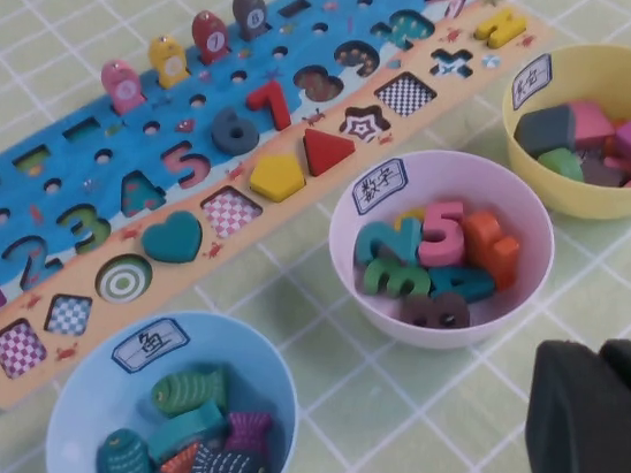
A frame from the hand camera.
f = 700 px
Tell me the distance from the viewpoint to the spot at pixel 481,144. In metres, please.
Looks like 0.457 metres.
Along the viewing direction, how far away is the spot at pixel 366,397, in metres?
About 0.369 metres from the camera.
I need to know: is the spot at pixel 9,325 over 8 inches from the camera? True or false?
True.
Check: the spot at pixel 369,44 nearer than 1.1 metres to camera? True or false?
True.
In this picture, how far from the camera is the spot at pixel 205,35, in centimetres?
Roughly 51.3 centimetres from the viewpoint.
